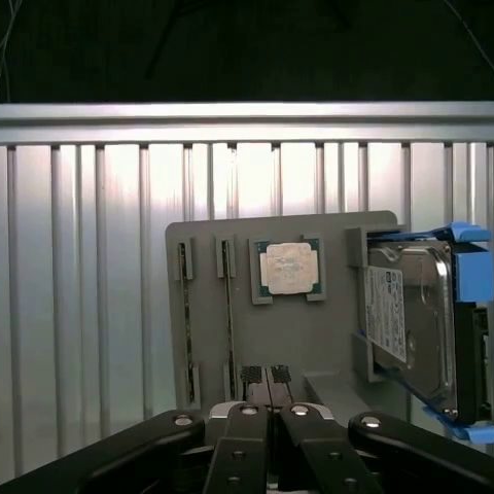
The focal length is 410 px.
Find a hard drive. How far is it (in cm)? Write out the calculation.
Location: (429, 334)
Edges: (423, 240), (430, 407)
Apparent size = √((430 − 423)² + (407 − 240)²) = 167 px
Actual size ≈ 10.1 cm
Distance = focal length × actual size / apparent size = 410 × 10.1 / 167 = 24.8 cm
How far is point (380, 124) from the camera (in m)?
0.370
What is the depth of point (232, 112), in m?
0.365
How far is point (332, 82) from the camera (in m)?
1.183
